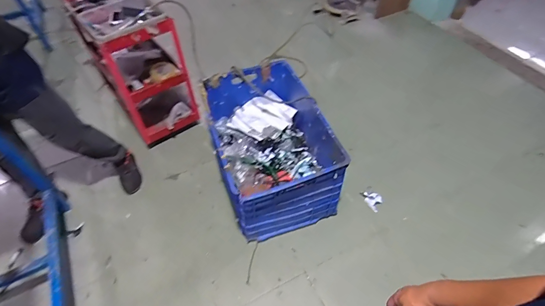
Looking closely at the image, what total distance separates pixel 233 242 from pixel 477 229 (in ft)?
3.98

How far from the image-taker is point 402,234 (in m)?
1.61

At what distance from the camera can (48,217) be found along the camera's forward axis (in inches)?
58.34

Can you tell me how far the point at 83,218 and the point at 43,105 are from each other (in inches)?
25.87

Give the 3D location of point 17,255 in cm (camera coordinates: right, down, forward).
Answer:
(-125.1, 50.2, 158.8)

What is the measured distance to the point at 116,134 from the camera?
6.564ft

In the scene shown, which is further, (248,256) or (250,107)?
(250,107)

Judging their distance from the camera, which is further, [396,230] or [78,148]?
[396,230]

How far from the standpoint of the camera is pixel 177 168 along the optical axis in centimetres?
184.0

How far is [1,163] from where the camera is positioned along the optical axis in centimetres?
139.2

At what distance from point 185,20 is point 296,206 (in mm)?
1309

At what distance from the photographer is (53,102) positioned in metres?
1.31

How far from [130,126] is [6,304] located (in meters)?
1.05

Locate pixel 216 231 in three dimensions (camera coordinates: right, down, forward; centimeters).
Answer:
(-27.2, 38.1, 157.3)

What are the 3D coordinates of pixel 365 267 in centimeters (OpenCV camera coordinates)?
(44.5, 54.8, 155.2)

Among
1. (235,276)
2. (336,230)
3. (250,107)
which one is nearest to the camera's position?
(235,276)

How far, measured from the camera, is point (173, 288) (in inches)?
55.69

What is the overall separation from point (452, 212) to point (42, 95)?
6.409ft

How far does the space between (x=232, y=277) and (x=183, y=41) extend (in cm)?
138.3

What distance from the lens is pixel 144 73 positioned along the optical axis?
1.93 metres

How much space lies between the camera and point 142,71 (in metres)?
1.89

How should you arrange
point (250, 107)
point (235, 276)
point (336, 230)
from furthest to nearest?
point (250, 107) > point (336, 230) > point (235, 276)
